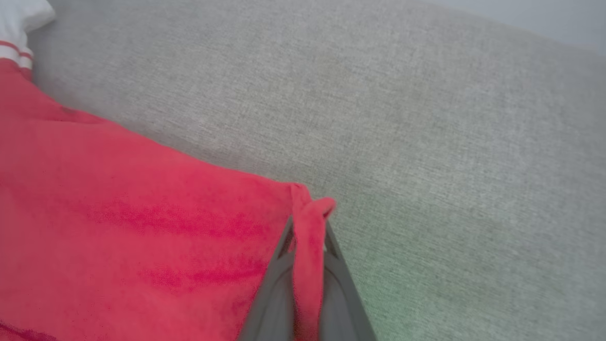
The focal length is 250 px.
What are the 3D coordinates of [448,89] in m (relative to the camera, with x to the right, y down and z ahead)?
(0.097, -0.054, 0.168)

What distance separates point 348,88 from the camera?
16.9cm

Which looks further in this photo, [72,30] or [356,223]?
[72,30]

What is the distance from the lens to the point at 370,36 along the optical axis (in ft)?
0.60

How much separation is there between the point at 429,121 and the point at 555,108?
8.8 centimetres

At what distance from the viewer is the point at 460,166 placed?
0.15 metres

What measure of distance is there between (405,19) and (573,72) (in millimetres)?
126

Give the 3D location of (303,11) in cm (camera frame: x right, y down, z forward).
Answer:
(0.1, -12.2, 19.4)

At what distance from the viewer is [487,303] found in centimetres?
12.9

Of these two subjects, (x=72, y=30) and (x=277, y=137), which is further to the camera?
(x=72, y=30)

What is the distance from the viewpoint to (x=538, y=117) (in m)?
0.16

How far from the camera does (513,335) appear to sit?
4.91 inches

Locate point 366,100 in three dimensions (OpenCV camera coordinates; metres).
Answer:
(0.041, -0.045, 0.166)

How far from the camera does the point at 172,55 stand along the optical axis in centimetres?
18.3

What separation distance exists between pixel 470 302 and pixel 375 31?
0.602 ft

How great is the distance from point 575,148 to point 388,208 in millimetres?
130

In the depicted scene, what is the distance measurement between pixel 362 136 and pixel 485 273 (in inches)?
3.98

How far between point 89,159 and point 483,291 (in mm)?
235

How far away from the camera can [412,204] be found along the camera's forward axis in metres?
0.14

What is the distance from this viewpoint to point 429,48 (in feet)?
0.59

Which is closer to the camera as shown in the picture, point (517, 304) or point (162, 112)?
point (517, 304)
